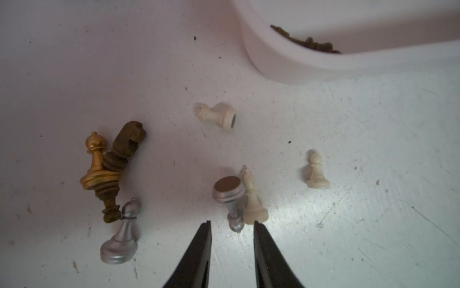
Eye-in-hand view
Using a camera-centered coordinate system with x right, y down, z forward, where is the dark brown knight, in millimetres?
(-80, 1, 124)
